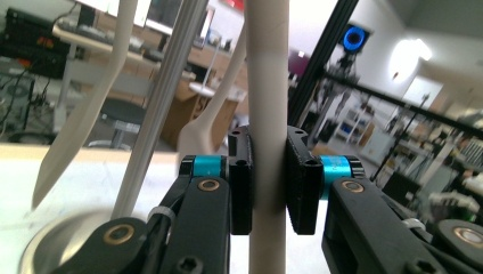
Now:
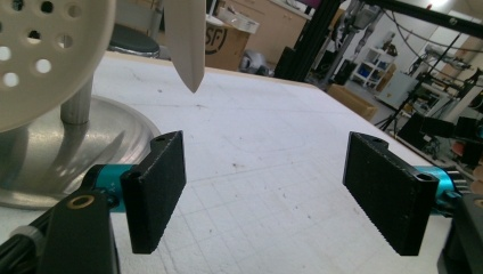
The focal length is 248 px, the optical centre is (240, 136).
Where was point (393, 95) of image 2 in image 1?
[375, 151]
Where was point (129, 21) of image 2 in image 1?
[128, 90]
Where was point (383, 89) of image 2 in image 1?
[365, 145]
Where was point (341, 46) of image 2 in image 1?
[322, 108]
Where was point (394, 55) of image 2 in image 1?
[372, 114]
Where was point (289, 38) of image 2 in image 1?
hidden
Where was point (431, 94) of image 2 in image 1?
[409, 150]
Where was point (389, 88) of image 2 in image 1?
[370, 145]
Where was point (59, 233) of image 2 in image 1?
on the gripper
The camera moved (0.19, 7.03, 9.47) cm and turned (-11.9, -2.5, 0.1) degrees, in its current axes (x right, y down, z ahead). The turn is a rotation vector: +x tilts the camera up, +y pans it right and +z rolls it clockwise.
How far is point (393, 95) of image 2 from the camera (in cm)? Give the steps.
In image 1: (375, 151)
Lens distortion: small
Without the rotation = (375, 151) rotated by (11.9, 2.5, -0.1) degrees = (391, 99)
Disparity in y = 99 - 95 = 4 px, too small to triangulate
Depth by eye ~ 468.1 cm
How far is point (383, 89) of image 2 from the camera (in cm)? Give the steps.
In image 1: (365, 145)
Lens distortion: small
Without the rotation = (365, 145) rotated by (11.9, 2.5, -0.1) degrees = (381, 92)
Disparity in y = 92 - 89 = 3 px, too small to triangulate
Depth by eye ~ 471.2 cm
